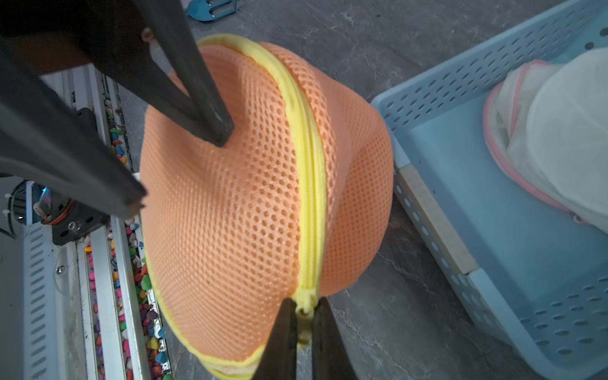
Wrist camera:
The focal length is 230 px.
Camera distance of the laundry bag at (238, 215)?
8.5 centimetres
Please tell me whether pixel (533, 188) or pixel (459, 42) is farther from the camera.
pixel (459, 42)
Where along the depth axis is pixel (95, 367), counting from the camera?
24.8 centimetres
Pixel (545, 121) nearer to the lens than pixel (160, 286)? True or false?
false
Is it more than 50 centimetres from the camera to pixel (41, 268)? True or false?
false
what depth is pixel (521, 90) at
24.1 centimetres
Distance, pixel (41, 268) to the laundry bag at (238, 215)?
38.1 centimetres
